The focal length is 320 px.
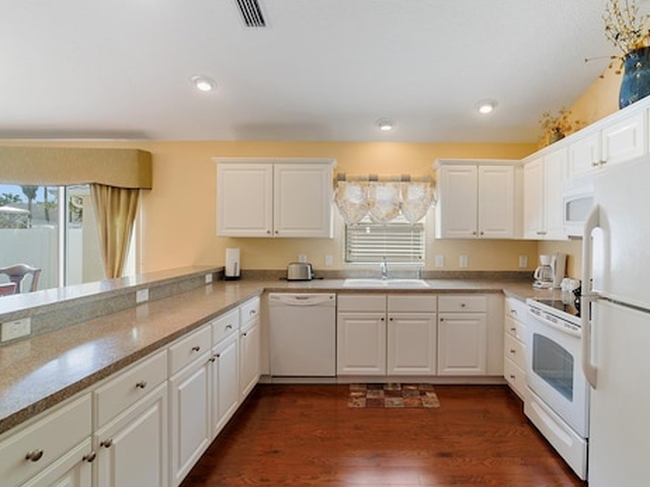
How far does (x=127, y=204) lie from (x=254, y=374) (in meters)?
2.38

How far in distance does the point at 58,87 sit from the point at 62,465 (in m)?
3.25

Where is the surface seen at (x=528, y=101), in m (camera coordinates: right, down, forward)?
(1.92, -1.33, 2.74)

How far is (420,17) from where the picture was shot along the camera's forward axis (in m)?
2.09

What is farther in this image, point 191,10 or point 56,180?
point 56,180

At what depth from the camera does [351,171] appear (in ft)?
11.6

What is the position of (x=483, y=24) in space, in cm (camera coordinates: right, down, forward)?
(112, -153, 207)

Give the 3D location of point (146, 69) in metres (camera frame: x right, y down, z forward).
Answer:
(-1.40, -1.42, 2.86)

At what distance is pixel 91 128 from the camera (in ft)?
12.4

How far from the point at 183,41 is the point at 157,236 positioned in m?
2.14

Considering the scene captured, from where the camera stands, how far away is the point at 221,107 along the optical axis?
3262 mm

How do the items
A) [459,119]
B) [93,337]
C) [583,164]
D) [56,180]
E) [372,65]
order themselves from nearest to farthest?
[93,337]
[583,164]
[372,65]
[459,119]
[56,180]

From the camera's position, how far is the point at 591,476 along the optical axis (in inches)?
49.3

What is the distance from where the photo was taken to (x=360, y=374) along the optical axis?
2985 millimetres

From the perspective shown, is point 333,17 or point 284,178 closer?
point 333,17

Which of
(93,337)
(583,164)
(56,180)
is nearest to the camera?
(93,337)

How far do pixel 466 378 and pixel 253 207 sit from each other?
267 cm

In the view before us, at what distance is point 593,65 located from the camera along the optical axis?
7.50 feet

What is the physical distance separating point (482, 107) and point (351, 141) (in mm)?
1374

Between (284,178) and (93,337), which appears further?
(284,178)

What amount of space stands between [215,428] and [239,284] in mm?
1435

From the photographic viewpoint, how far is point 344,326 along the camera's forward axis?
2999 millimetres

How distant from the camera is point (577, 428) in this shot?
1662 mm
